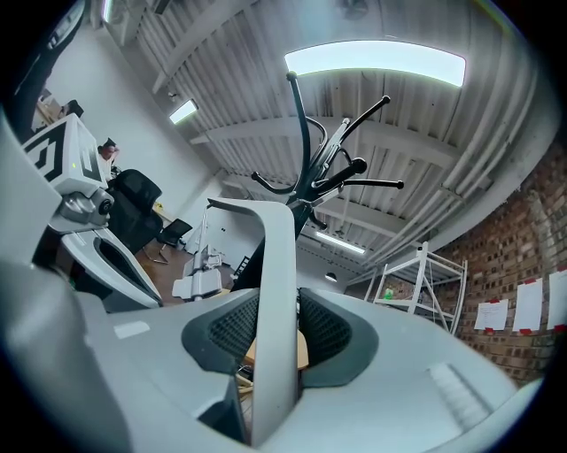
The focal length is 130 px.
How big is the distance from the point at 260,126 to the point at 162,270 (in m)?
3.306

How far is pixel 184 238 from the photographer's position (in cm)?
373.4

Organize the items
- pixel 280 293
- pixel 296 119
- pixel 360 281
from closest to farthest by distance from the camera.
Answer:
pixel 280 293 → pixel 296 119 → pixel 360 281

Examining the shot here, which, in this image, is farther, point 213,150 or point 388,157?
point 213,150

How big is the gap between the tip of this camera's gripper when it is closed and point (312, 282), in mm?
4944

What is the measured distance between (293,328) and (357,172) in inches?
6.94

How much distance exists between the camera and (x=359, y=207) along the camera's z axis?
2339mm

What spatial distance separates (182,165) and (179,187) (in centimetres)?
57.8

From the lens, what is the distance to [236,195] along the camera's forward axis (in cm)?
482.1

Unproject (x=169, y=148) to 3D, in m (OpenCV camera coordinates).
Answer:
(-2.772, -1.868, 2.420)

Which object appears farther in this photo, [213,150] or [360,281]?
[360,281]

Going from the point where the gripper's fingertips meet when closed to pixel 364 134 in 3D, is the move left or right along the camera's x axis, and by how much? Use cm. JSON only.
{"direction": "right", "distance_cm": 81.8}

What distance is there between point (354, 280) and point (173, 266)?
5.322 metres

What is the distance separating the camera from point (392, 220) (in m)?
2.040

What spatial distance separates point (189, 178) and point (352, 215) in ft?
13.639

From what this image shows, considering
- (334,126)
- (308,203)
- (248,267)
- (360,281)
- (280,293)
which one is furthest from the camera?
(360,281)

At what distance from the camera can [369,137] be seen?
1.050 metres

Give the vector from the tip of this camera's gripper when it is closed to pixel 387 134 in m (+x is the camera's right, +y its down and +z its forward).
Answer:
(1.008, -0.918, 0.829)

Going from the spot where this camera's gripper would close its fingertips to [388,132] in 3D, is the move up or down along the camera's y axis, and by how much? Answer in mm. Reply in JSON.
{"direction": "up", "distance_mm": 948}

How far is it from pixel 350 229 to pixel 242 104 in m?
3.512

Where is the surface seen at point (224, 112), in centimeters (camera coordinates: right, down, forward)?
(-107.2, -205.6, 191.9)

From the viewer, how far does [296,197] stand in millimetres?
231

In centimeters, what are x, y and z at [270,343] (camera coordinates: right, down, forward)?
(-0.8, 7.9, 7.0)

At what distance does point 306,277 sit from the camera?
4.630m

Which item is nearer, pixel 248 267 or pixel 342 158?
pixel 248 267

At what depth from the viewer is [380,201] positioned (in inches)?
79.06

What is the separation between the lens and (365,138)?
3.549ft
